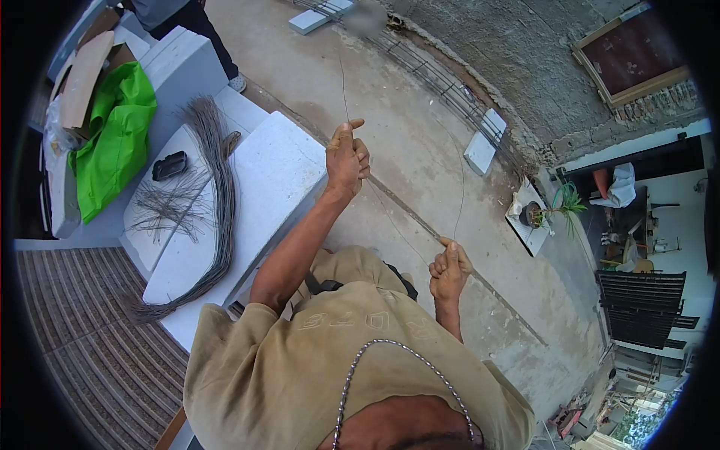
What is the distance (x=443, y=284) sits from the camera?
373mm

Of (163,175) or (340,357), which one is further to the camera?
(163,175)

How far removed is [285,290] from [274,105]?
1.38m

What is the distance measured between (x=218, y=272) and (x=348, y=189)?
30.6 centimetres

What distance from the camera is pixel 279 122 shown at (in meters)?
0.46

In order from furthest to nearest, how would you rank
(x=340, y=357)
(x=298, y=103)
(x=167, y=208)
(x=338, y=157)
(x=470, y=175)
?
(x=470, y=175), (x=298, y=103), (x=167, y=208), (x=338, y=157), (x=340, y=357)

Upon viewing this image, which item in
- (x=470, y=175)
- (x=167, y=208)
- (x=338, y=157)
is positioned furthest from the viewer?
(x=470, y=175)

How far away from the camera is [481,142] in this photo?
151.7 centimetres

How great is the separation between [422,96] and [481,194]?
0.86m

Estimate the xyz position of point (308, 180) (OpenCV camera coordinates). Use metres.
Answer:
(-0.124, -0.087, 0.462)

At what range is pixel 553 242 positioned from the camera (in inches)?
66.37

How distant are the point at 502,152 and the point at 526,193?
0.40m

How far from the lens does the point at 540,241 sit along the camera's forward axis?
166.3 centimetres

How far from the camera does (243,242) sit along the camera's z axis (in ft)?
1.39

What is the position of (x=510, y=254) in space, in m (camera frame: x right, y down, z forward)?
(1.168, 0.264, 1.647)

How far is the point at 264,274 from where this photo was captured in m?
0.32

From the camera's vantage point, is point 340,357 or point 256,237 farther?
point 256,237

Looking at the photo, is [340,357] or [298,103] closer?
[340,357]

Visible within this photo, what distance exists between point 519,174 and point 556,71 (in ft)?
3.22

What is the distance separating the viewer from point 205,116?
0.41 metres

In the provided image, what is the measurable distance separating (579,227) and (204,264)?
2867 millimetres

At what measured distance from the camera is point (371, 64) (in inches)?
56.28

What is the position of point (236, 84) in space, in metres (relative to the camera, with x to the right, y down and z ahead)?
(-0.871, -0.912, 1.131)
